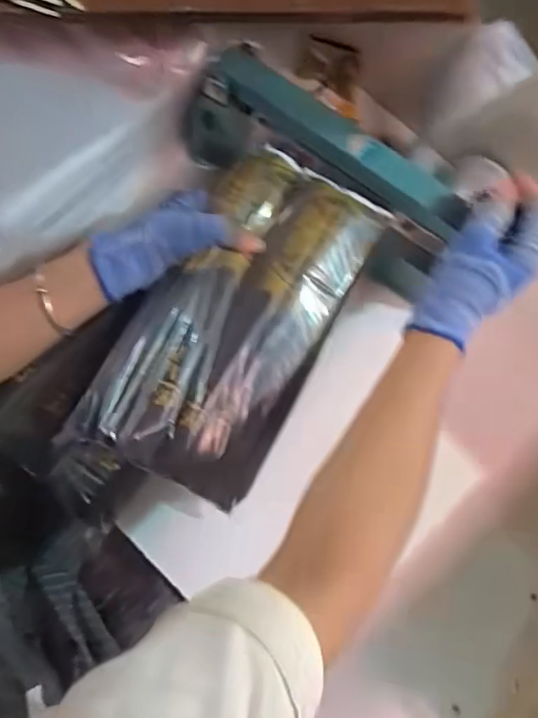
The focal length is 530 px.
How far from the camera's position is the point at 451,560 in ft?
1.639

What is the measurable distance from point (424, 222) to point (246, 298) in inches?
6.53

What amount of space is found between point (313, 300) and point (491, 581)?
31.1cm

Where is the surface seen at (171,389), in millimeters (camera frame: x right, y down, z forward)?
(-74, 23, 401)

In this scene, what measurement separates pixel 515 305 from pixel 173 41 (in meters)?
0.429

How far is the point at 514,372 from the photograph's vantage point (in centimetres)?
57.4

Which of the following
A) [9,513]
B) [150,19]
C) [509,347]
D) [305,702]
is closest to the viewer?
[305,702]

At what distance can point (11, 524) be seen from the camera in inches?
20.09

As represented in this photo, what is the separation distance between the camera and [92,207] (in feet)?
1.663

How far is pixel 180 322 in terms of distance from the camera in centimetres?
40.7

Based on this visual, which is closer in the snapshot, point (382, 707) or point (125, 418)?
point (125, 418)

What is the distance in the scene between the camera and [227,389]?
40.6 centimetres

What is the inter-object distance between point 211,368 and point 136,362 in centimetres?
5.8

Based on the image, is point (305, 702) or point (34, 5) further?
point (34, 5)

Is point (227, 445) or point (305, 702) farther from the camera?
point (227, 445)

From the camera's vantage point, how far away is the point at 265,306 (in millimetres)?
413

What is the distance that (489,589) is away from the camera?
1.598 feet

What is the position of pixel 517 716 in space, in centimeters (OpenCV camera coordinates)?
(21.3, 30.7, 45.4)

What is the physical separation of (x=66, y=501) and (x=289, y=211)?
304mm

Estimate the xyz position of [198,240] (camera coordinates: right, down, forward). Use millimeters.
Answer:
(-54, -92, 409)

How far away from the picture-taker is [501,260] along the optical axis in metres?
0.377

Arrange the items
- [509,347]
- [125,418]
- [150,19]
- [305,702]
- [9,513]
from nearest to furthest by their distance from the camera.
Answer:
1. [305,702]
2. [125,418]
3. [150,19]
4. [9,513]
5. [509,347]

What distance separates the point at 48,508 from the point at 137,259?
265 millimetres
